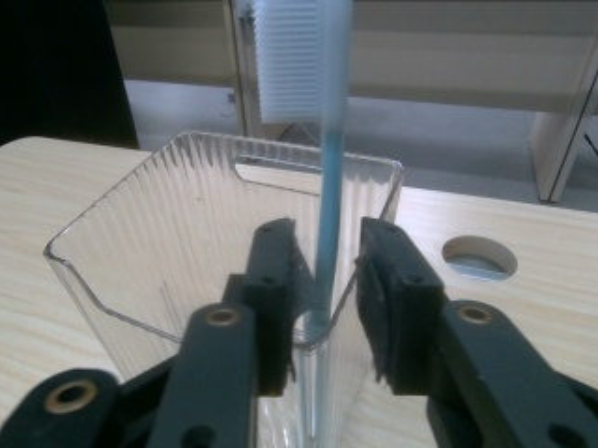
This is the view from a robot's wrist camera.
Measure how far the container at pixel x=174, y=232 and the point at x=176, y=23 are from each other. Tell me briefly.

Roughly 1.643 metres in a straight line.

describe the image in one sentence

A dark two-fingered gripper is positioned around a light blue toothbrush standing upright at the edge of a clear ribbed plastic container on a light wood-grain table.

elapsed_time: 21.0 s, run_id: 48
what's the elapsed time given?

The elapsed time is 21.0 s.

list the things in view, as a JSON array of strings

["gripper fingers", "light blue toothbrush", "clear plastic container", "light wood-grain table", "round hole in the table", "dark panel-like object", "gray floor"]

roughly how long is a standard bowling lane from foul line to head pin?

About 18.3 m (60 ft)

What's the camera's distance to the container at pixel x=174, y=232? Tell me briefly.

0.200 metres or so.

